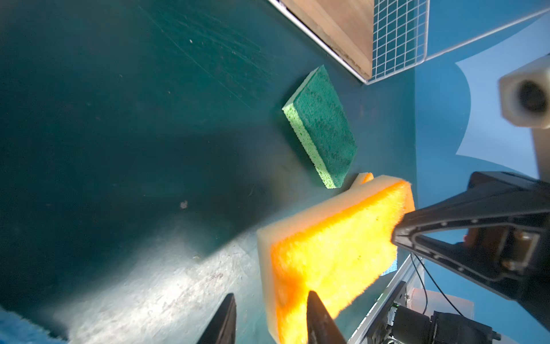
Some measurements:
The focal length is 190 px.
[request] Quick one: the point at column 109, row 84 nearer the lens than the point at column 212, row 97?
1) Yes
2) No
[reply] 1)
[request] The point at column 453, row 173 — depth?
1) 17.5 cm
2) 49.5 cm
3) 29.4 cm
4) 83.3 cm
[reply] 2)
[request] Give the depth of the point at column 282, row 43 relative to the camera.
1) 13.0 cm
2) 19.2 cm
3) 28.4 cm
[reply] 2)
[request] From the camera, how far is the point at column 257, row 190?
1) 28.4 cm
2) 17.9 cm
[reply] 2)
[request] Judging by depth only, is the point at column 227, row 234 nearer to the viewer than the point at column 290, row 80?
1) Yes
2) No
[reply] 1)
